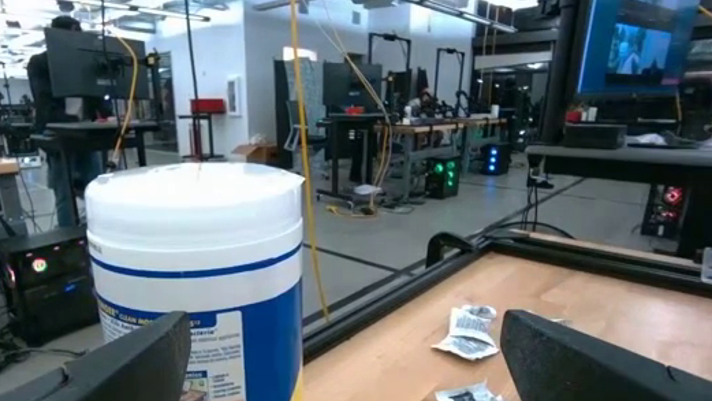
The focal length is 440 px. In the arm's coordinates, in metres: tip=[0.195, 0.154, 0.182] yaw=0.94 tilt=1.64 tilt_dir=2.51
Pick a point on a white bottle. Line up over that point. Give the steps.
White bottle: at (197, 299)
Where the gripper would land: below the picture
Offset right in the picture: about -0.054 m
Offset up in the picture: about 0.071 m
Picture right, in the arm's axes = (cos(yaw), sin(yaw)) = (cos(0.94), sin(0.94)) = (0.590, 0.808)
Picture up, in the arm's axes = (-sin(yaw), cos(yaw)) = (-0.808, 0.590)
Move = offset right * picture right + offset up * picture up = -0.054 * (0.590, 0.808) + 0.071 * (-0.808, 0.590) = (-0.089, -0.002) m
Goal = tip + move = (0.195, 0.154) + (-0.089, -0.002) = (0.106, 0.152) m
Distance to move = sqrt((-0.089)^2 + (-0.002)^2) = 0.089 m
Lined up already (within 0.02 m)? 0.089 >= 0.02, so no
